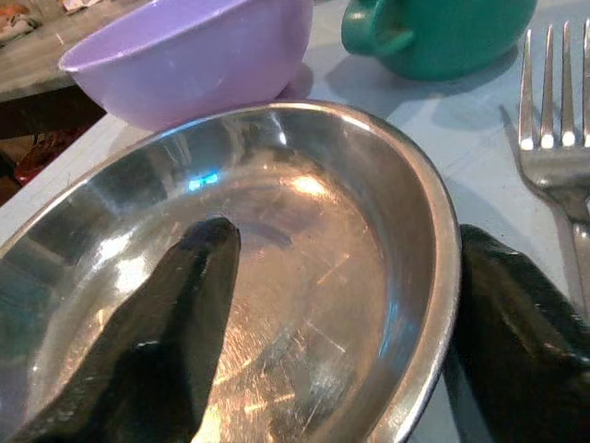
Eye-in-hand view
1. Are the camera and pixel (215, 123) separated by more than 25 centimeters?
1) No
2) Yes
1)
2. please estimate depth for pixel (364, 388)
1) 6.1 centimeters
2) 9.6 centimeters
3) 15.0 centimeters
2)
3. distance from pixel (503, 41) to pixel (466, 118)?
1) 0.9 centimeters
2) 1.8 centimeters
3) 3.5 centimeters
3)
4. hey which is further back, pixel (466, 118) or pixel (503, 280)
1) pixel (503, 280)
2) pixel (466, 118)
2)
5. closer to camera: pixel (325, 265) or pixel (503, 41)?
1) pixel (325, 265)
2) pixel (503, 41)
1)
